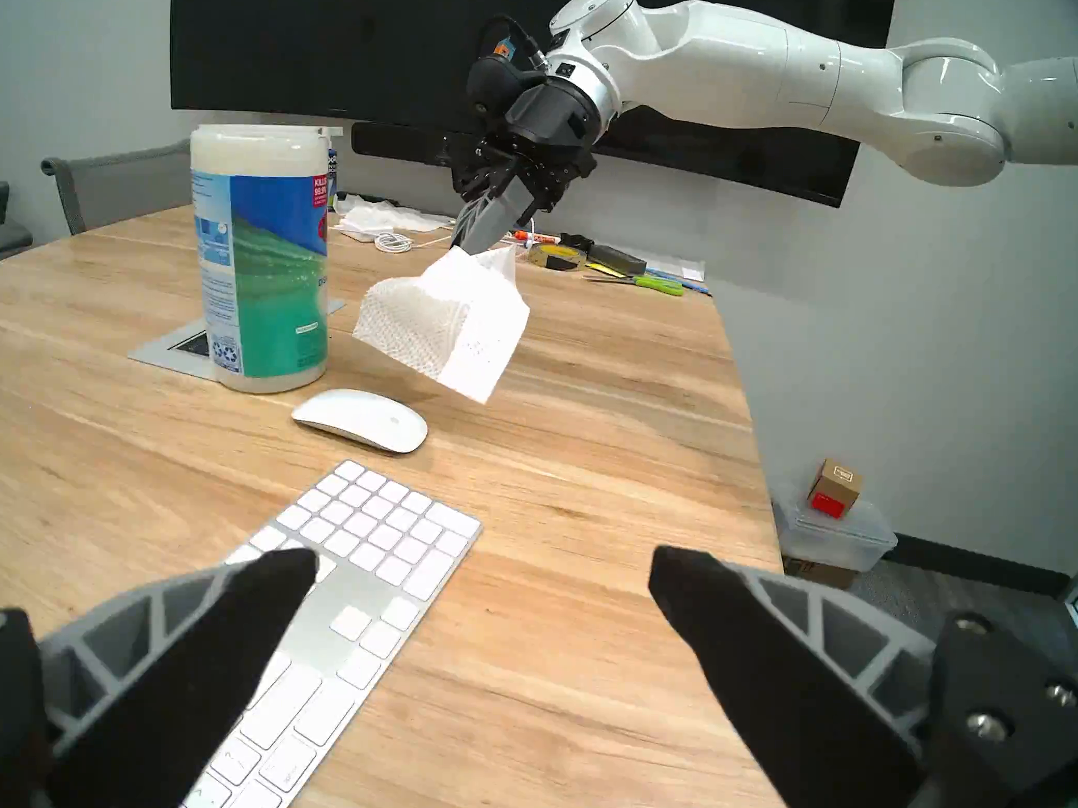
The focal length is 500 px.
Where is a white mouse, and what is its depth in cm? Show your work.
Pixel: (359, 420)
Endpoints: (307, 399), (426, 438)
Span in the image = sqrt((426 - 307)^2 + (438 - 399)^2) = 125 px
True span ≈ 10.7 cm
Distance from the camera = focal length * true span / span in the image = 500 * 10.7 / 125 = 42.8 cm
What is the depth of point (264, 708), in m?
0.211
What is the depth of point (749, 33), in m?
0.345
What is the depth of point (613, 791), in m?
0.206
